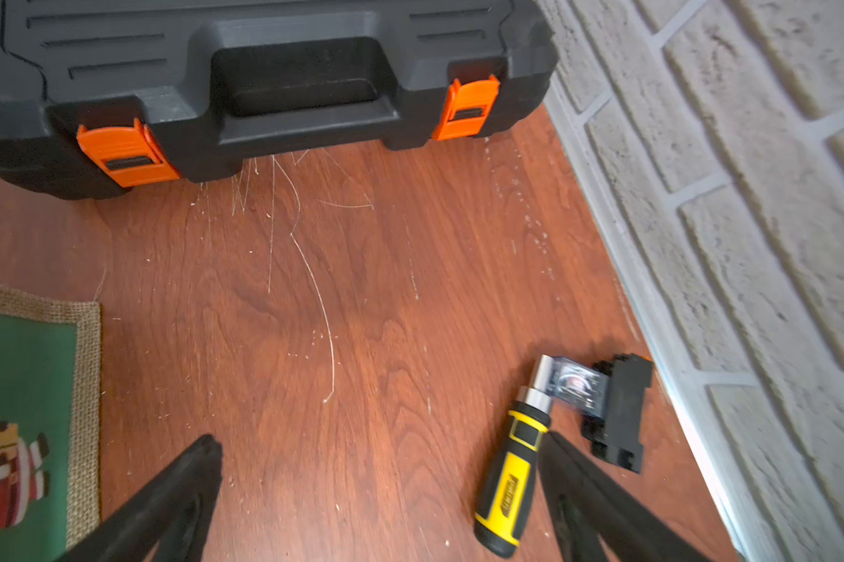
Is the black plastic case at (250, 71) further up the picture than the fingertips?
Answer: Yes.
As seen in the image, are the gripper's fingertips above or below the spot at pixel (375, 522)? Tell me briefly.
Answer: The gripper's fingertips appear above the spot at pixel (375, 522) in the image.
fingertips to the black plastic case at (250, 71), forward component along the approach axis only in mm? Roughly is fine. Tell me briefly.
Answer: Roughly 169 mm.
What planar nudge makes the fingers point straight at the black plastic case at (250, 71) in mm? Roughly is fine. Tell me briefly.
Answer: I'd say 86 mm left and 102 mm up.
